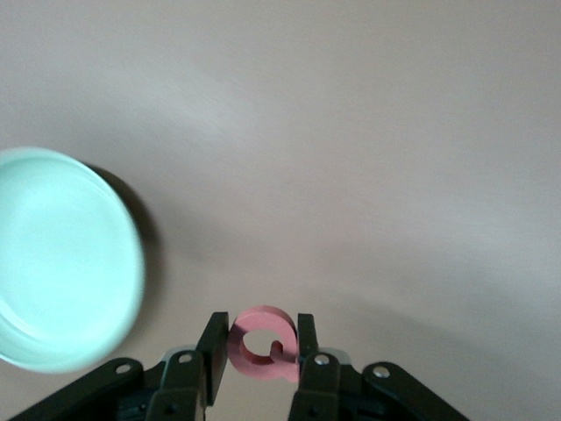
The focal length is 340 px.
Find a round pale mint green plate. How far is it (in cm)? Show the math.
Location: (73, 265)
Edge pixels: (71, 159), (71, 370)
Apparent size = 370 - 159 = 211 px
True size: about 18.9 cm
Depth = focal length * true size / apparent size = 340 * 18.9 / 211 = 30.5 cm
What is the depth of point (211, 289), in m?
0.311
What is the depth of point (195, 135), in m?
0.304
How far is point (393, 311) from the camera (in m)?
0.294
